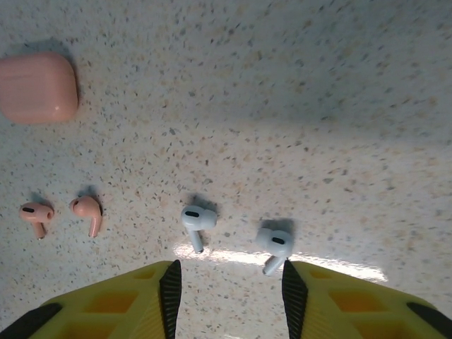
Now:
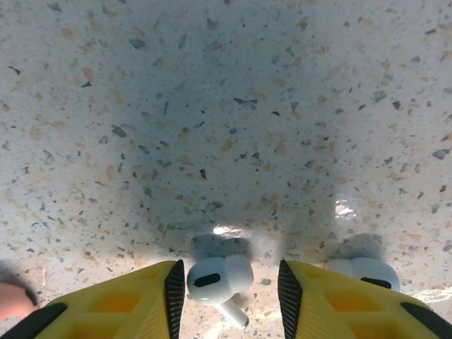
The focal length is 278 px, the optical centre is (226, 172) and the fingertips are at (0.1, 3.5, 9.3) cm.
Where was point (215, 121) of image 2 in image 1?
[217, 137]
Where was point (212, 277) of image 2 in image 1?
[195, 214]
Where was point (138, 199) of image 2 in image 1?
[171, 168]
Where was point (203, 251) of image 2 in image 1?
[196, 205]
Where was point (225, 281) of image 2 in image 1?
[201, 219]
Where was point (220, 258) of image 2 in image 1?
[202, 209]
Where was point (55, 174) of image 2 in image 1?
[136, 145]
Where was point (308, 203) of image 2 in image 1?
[256, 191]
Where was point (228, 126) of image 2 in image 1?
[223, 141]
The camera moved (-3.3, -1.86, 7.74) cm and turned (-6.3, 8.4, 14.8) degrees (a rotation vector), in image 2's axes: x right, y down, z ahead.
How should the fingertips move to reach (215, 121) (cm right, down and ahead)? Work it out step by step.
In image 1: (217, 137)
Lens distortion: small
With the camera's turn undone = (217, 137) rotated by (6.3, -8.4, -14.8) degrees = (162, 114)
Shift in x = 162 - 215 = -53 px
Pixels from centre = 162 - 226 = -64 px
Depth = (focal length × move right - pixels from centre × move ahead) / shift = (278 × (-3.3) - (-64) × 7.74) / (-53) = (-917.4 - (-495.36)) / (-53) = -422.04 / (-53) = 8.0 cm
Right of the camera = (x - centre x) × depth / focal length = (215 - 226) × 8.0 / 278 = -0.3 cm
Down from the camera = (y - centre y) × depth / focal length = (121 - 172) × 8.0 / 278 = -1.5 cm
From the fingertips = (right, down, depth) - fingertips = (-0.3, -1.5, 8.0) - (0.1, 3.5, 9.3) = (-0.4, -5.0, -1.3) cm
Between the fingers? no
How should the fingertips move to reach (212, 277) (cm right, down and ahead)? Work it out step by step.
In image 1: (195, 214)
Lens distortion: small
With the camera's turn undone = (195, 214) rotated by (6.3, -8.4, -14.8) degrees = (162, 196)
Shift in y = 196 - 277 = -81 px
Pixels from centre = 196 - 172 = 24 px
Depth = (focal length × move down - pixels from centre × move ahead) / shift = (278 × (-1.86) - 24 × 7.74) / (-81) = (-517.08 - 185.76) / (-81) = -702.84 / (-81) = 8.7 cm
Right of the camera = (x - centre x) × depth / focal length = (212 - 226) × 8.7 / 278 = -0.4 cm
Down from the camera = (y - centre y) × depth / focal length = (277 - 172) × 8.7 / 278 = 3.3 cm
From the fingertips = (right, down, depth) - fingertips = (-0.4, 3.3, 8.7) - (0.1, 3.5, 9.3) = (-0.5, -0.2, -0.6) cm
Between the fingers? yes
